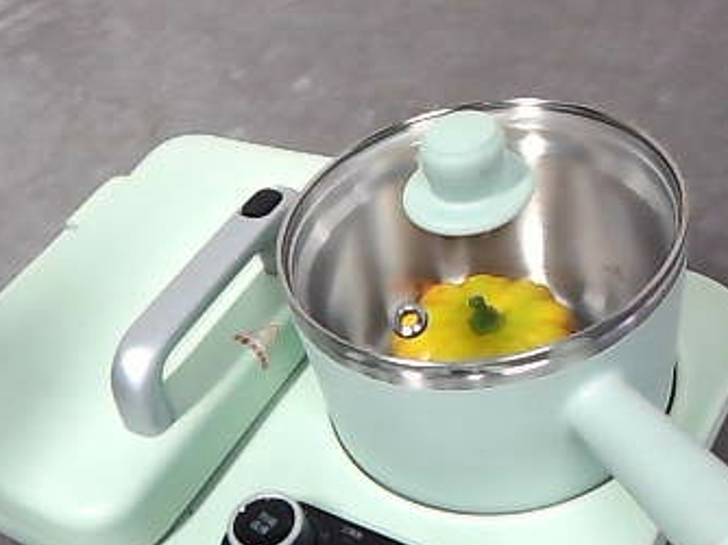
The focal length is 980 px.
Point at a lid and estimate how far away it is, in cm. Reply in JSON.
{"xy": [554, 195], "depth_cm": 40.3}
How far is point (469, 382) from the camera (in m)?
0.346
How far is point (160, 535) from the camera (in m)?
0.432
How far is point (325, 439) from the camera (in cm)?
45.2
